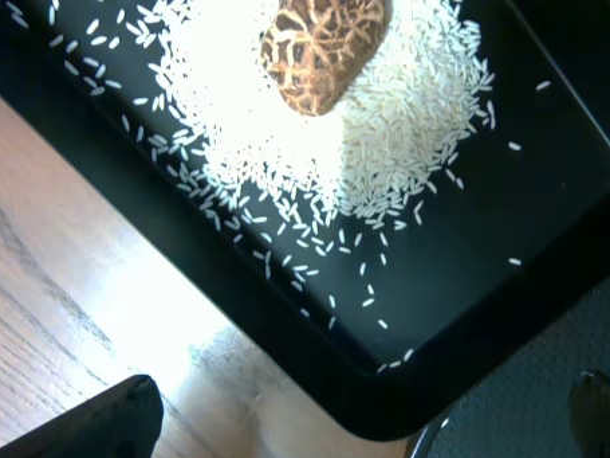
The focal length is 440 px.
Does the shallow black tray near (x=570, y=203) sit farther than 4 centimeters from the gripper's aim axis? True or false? True
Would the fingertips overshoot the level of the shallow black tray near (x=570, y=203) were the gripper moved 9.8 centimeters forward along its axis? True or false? False
